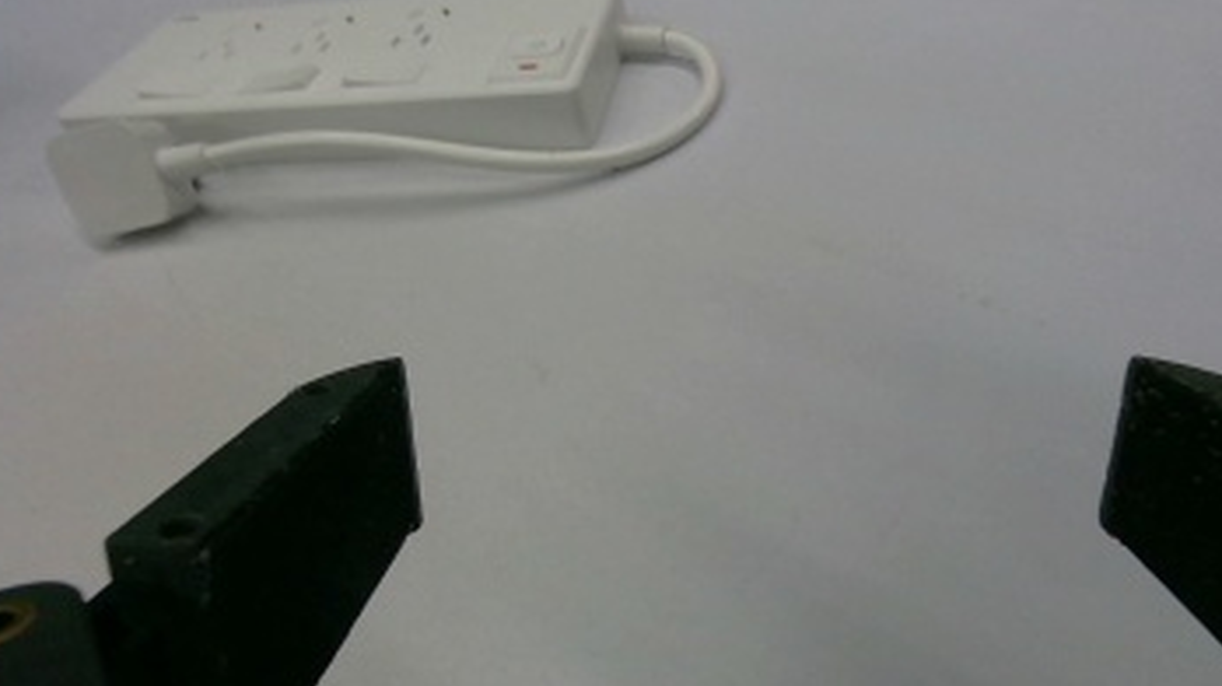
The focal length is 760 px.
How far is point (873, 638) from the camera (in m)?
0.15
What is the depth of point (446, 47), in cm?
28.8
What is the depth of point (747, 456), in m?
0.18
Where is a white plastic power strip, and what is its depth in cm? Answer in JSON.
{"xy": [463, 78], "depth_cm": 26.8}
